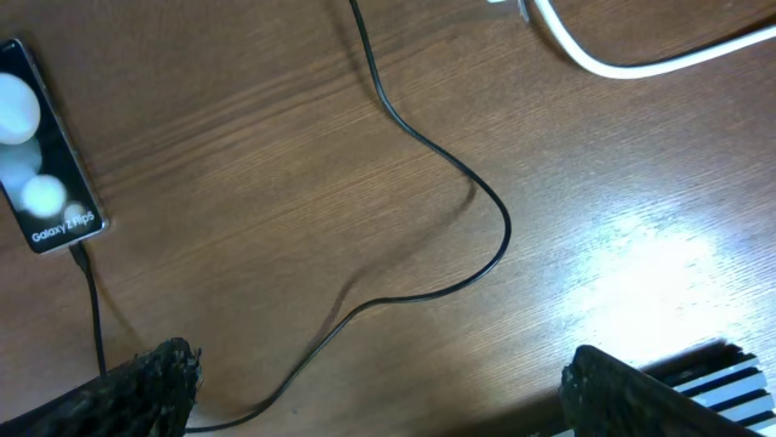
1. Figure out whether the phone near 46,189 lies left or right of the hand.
left
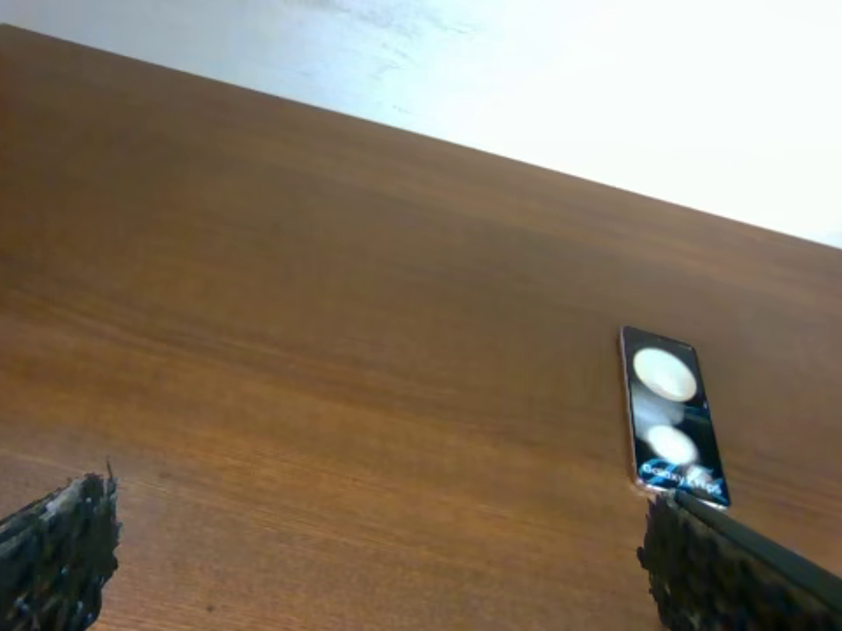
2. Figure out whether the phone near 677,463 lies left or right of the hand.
right
